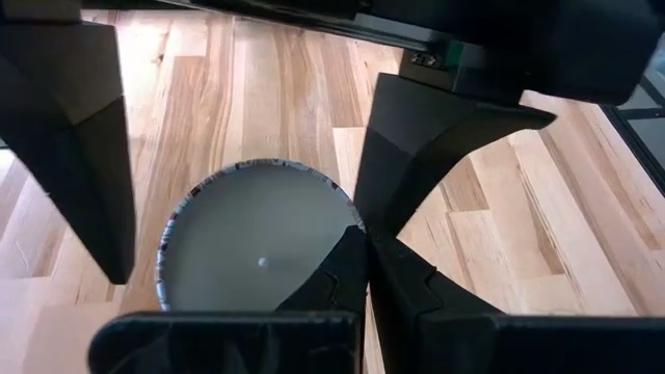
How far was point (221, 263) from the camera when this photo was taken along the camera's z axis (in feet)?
0.336

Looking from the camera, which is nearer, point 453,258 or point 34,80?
point 34,80

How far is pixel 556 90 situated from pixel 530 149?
12.06 inches

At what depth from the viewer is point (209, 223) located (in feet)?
0.336

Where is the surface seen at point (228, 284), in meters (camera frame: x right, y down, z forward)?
(-0.032, 0.029, 0.102)

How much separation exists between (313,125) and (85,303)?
23.3 cm

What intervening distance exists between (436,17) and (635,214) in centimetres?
34.9

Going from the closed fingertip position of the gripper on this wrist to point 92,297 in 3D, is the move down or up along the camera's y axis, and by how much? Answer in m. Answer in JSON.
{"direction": "down", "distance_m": 0.057}

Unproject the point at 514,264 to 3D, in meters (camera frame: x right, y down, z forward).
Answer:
(0.149, 0.062, 0.277)

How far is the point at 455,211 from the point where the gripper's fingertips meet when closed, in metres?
0.212

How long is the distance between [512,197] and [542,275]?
0.073 m

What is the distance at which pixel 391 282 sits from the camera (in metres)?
0.074

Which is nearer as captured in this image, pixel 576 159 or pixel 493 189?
pixel 493 189

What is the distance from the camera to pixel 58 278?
240mm

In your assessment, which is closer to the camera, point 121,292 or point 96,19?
point 121,292

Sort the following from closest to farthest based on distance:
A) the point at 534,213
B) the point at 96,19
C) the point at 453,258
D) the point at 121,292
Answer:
the point at 121,292 < the point at 453,258 < the point at 534,213 < the point at 96,19

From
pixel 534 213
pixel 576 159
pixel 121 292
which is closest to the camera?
pixel 121 292

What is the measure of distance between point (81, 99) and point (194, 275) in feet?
0.179

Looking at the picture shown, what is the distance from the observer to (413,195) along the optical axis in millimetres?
103

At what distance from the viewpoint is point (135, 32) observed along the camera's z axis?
38.1cm

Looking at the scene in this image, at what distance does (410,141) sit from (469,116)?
2.2 cm

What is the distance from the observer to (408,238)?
28.1cm

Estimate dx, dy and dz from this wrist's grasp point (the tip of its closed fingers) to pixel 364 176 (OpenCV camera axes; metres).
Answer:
(0.001, -0.024, 0.012)

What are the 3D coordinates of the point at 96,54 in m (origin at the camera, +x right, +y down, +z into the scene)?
(-0.063, -0.036, 0.088)

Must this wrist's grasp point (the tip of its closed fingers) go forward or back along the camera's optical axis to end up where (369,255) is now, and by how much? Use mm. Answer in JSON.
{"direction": "back", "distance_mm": 21}

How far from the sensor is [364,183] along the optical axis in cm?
12.1

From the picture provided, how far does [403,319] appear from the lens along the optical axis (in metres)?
0.065
